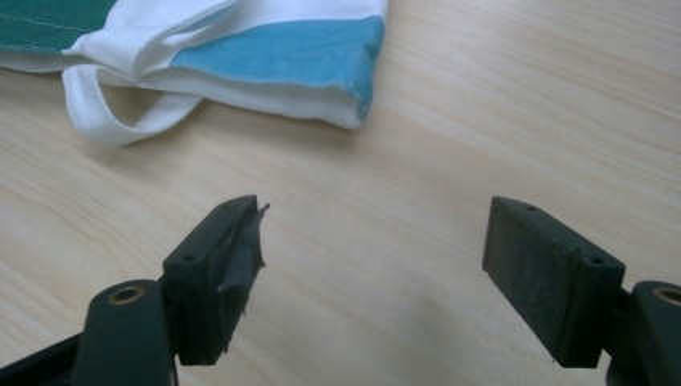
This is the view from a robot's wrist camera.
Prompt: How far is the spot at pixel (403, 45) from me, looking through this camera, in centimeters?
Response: 20

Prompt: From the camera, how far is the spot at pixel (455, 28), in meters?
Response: 0.20

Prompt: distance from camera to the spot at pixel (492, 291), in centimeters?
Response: 13

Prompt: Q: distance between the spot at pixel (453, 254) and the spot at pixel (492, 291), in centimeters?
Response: 2

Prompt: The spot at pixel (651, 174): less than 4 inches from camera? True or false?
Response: False

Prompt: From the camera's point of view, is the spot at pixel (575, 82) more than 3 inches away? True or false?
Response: True

